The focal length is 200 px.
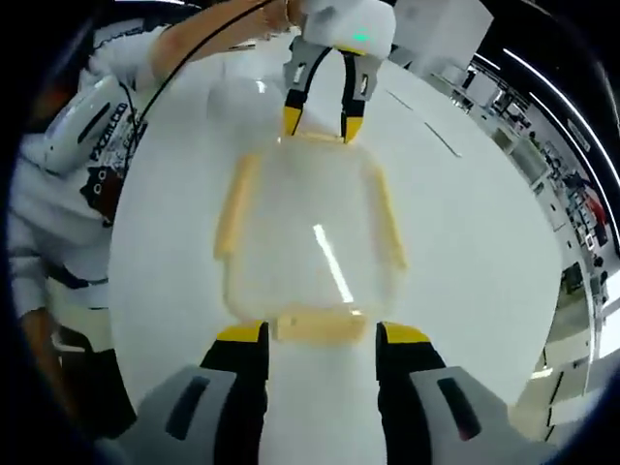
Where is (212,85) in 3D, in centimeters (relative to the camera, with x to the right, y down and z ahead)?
(-22.7, -31.2, 29.4)

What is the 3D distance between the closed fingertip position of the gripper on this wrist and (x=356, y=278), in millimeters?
44

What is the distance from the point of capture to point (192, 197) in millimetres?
166

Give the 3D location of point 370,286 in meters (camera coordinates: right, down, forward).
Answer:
(0.040, 0.042, 0.162)

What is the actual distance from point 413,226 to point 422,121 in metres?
0.341

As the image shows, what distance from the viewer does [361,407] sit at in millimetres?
111

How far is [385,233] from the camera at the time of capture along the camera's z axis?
19.1 cm

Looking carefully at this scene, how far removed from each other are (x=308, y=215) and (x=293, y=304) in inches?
3.15

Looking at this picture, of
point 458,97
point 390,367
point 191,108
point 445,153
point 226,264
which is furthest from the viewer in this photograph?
point 458,97

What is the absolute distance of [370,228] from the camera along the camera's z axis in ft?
0.626

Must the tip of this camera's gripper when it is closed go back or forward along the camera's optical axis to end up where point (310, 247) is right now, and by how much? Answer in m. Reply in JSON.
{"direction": "forward", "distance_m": 0.040}

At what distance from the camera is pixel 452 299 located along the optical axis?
0.171m

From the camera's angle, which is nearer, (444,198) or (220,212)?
(220,212)

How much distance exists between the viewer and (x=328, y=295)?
0.151m

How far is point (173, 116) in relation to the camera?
226 mm

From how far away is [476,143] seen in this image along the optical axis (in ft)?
1.472

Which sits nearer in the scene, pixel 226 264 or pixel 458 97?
pixel 226 264

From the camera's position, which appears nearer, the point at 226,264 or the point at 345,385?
the point at 345,385

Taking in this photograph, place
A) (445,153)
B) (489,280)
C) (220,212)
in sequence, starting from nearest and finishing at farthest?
(220,212) < (489,280) < (445,153)

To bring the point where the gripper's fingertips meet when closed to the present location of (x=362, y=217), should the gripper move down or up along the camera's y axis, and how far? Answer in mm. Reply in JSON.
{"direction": "up", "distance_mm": 73}

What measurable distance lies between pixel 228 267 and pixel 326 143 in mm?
190

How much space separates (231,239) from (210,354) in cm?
10.4

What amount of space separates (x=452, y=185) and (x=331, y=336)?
28.7 centimetres

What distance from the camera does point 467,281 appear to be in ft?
0.610

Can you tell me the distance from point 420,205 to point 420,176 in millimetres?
60

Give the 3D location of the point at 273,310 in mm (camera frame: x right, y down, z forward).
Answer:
(-34, 54, 137)

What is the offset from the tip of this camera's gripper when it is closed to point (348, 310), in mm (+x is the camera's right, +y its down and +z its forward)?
(9, 2, 21)
